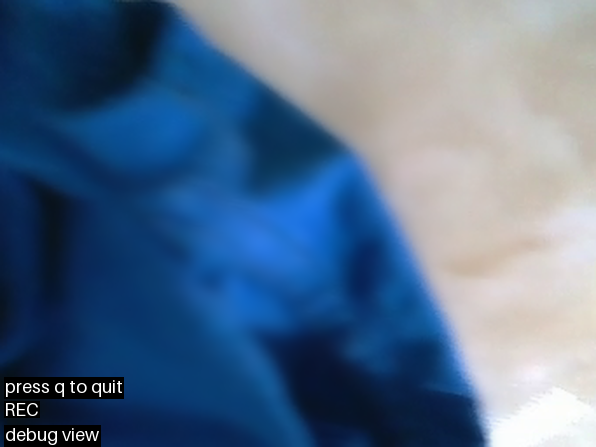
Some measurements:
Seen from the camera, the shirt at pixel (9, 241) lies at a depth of 17 centimeters.
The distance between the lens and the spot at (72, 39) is 15 centimeters.
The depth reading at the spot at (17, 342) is 17 centimeters.
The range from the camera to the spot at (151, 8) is 16 centimeters.
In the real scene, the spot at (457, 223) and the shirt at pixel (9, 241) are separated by 11 centimeters, point to point.
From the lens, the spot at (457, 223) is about 16 centimeters away.
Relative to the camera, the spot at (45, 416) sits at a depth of 17 centimeters.
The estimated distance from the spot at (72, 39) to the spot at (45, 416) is 10 centimeters.
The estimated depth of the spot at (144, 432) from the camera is 17 centimeters.
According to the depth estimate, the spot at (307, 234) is 15 centimeters from the camera.
